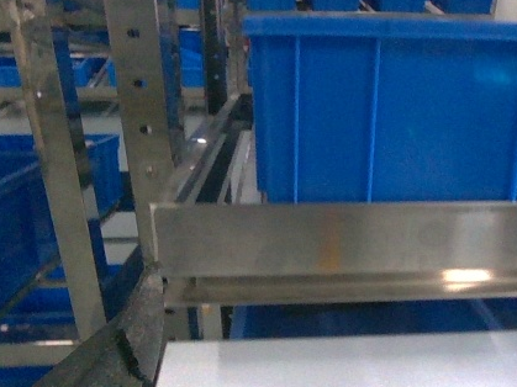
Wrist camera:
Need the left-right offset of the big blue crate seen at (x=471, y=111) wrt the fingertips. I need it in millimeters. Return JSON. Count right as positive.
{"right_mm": 127}
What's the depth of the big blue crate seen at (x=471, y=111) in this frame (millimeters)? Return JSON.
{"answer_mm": 426}
